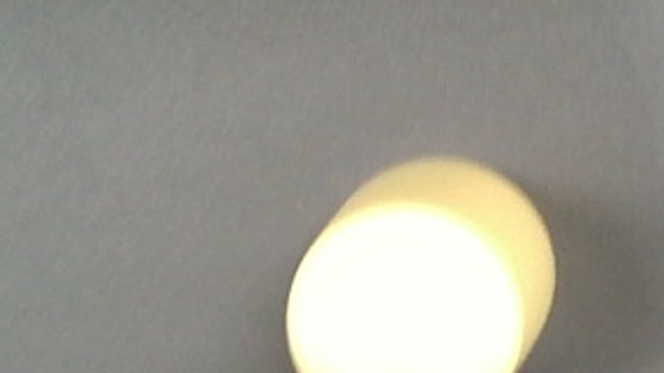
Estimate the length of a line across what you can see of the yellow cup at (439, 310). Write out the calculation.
Real size ≈ 5.7 cm
Edges: (321, 232), (519, 364)
Apparent size = √((519 − 321)² + (364 − 232)²) = 238 px
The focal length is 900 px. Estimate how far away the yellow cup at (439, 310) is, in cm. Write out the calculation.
Depth = focal length × real size / apparent size = 900 × 5.7 / 238 = 21.6 cm
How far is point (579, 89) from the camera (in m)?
0.279
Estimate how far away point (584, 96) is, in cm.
27.9
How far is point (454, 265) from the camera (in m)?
0.208
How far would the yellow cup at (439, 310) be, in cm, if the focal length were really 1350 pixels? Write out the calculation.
Depth = focal length × real size / apparent size = 1350 × 5.7 / 238 = 32.3 cm
